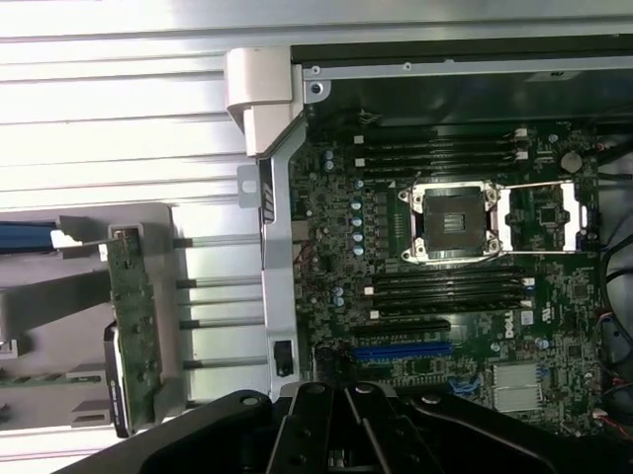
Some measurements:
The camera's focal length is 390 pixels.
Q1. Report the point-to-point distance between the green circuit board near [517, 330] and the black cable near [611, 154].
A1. 19.5 centimeters

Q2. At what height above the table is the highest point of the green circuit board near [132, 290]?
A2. 8.1 centimeters

